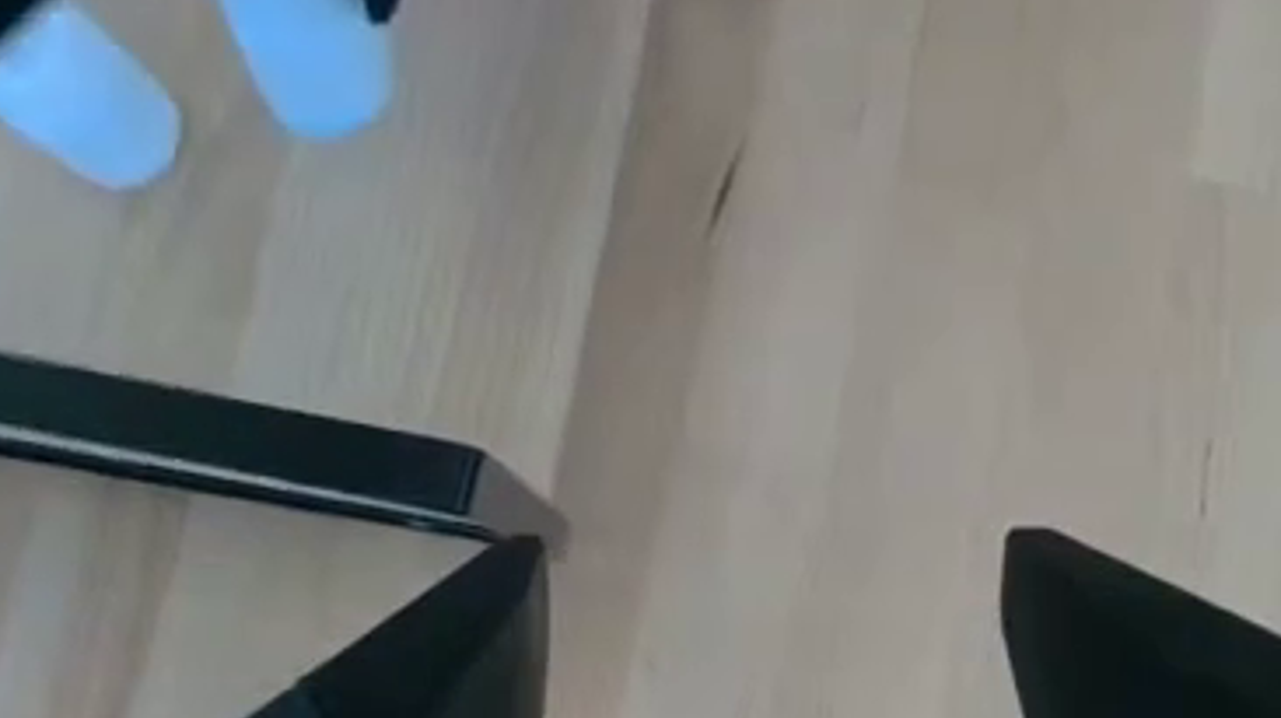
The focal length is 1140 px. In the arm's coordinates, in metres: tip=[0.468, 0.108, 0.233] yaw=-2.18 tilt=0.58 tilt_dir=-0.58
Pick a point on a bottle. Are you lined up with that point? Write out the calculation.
Bottle: pixel (61, 82)
Spot straight below the gripper: (723, 622)
Error right in the image ≈ -0.160 m
Error up in the image ≈ 0.124 m
Image right, in the arm's axes = (cos(yaw), sin(yaw)) = (cos(-2.18), sin(-2.18)) = (-0.572, -0.820)
Image up, in the arm's axes = (-sin(yaw), cos(yaw)) = (0.820, -0.572)
Move = error right × image right + error up × image up = -0.160 × (-0.572, -0.820) + 0.124 × (0.820, -0.572) = (0.193, 0.060) m
New position = tip + move = (0.468, 0.108) + (0.193, 0.060) = (0.661, 0.168) m
Distance to move = √(0.193² + 0.060²) = 0.202 m
Lined up (within 0.02 m)? 0.202 ≥ 0.02, so no
